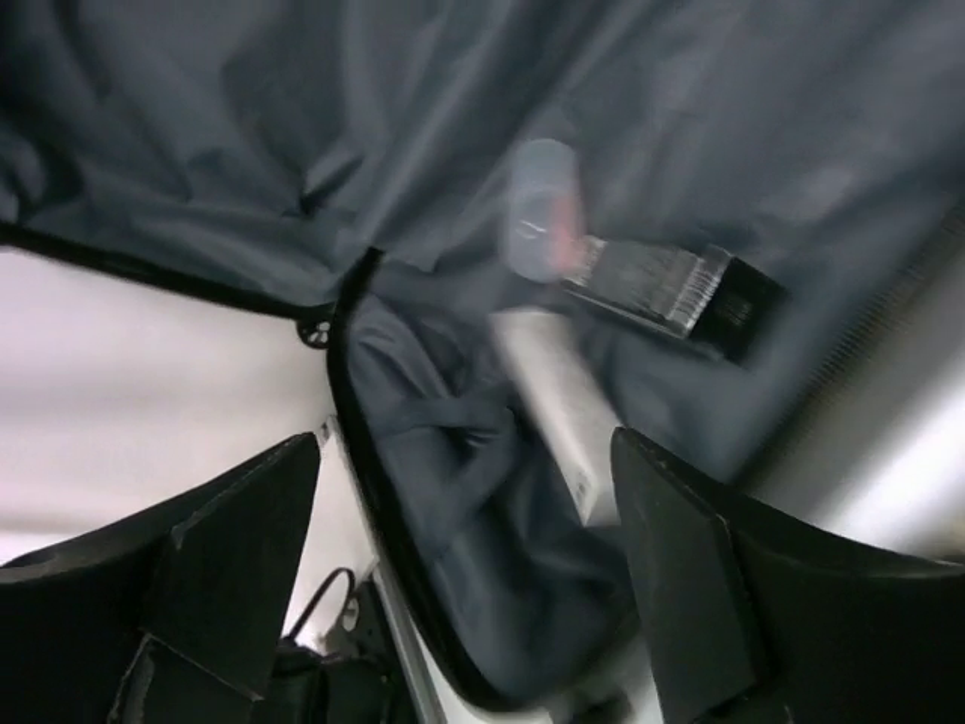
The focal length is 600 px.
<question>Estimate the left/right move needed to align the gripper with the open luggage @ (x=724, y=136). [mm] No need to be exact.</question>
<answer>right 146 mm</answer>
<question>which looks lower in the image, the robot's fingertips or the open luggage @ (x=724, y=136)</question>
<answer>the robot's fingertips</answer>
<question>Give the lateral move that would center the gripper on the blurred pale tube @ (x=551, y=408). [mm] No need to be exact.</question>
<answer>right 46 mm</answer>
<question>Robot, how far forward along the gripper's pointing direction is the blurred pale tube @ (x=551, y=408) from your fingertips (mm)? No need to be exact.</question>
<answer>132 mm</answer>
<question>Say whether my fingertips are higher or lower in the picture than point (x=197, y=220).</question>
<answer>lower</answer>
